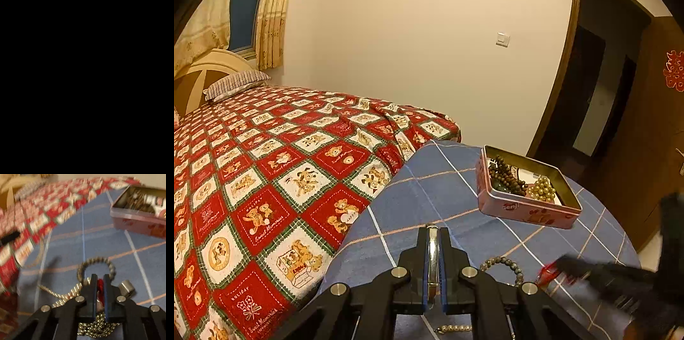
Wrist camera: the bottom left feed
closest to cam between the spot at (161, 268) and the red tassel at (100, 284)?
The red tassel at (100, 284)
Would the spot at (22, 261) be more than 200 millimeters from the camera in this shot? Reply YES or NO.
YES
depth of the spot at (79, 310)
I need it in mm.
73 millimeters
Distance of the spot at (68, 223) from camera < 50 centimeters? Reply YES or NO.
YES
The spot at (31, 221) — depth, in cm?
41.3 centimeters
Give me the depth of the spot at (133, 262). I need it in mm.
162 millimeters
